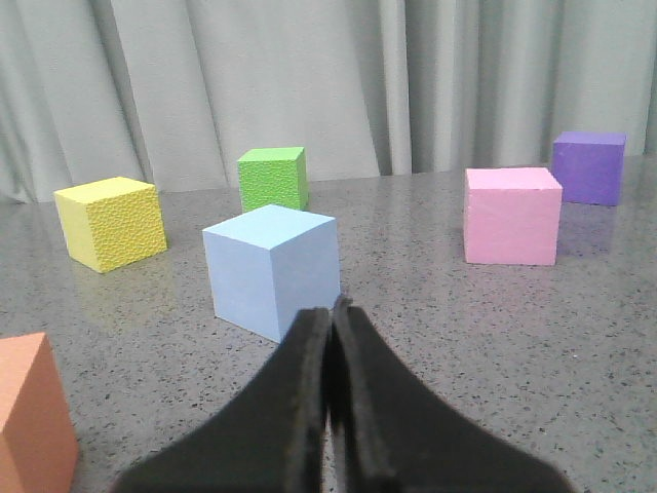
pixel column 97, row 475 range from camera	0.21 m.
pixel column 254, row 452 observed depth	0.06 m.
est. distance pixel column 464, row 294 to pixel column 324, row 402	0.26 m.
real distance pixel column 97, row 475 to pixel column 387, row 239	0.29 m.
